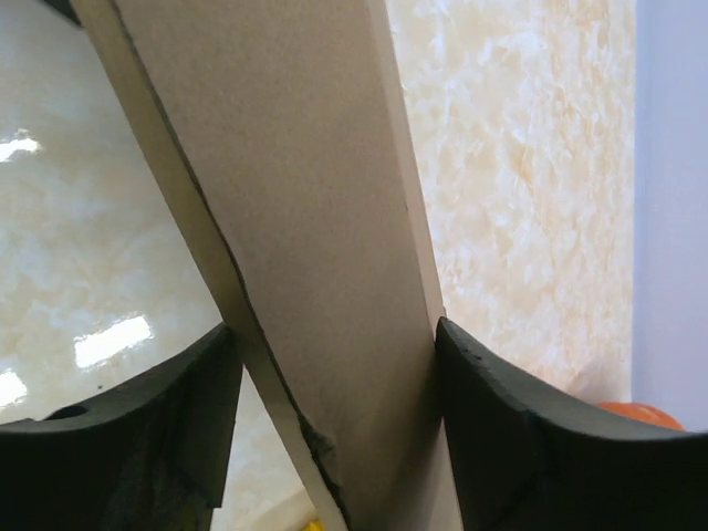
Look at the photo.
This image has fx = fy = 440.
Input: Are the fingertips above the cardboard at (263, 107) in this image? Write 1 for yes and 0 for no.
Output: 0
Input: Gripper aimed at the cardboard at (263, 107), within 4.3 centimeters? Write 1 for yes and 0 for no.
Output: 0
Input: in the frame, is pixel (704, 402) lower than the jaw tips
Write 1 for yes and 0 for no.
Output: 1
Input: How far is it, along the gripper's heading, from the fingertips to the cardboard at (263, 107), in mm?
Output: 6 millimeters
